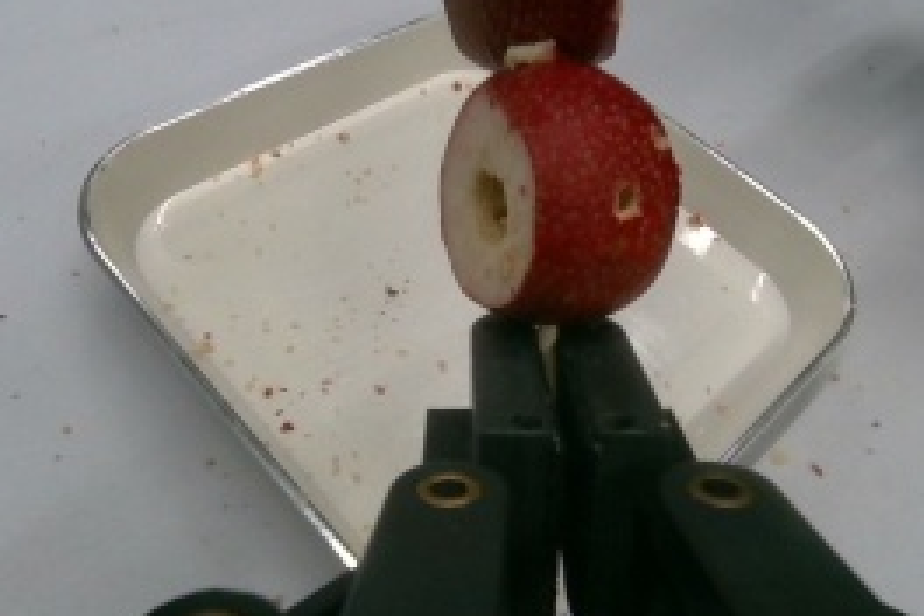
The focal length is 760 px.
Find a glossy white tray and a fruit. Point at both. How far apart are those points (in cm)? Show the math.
Glossy white tray: pixel (257, 208), depth ~ 19.8 cm
Fruit: pixel (558, 159), depth ~ 7.4 cm
Gap in the image plane ~ 6.4 cm
Depth gap = 19.8 - 7.4 = 12.4 cm
Straight-line distance = sqrt(gap in the image plane**2 + depth gap**2) = sqrt(6.4**2 + 12.4**2) = 14.0 cm
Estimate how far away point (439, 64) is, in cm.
23.9
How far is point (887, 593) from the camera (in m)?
0.165
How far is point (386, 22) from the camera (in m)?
0.258
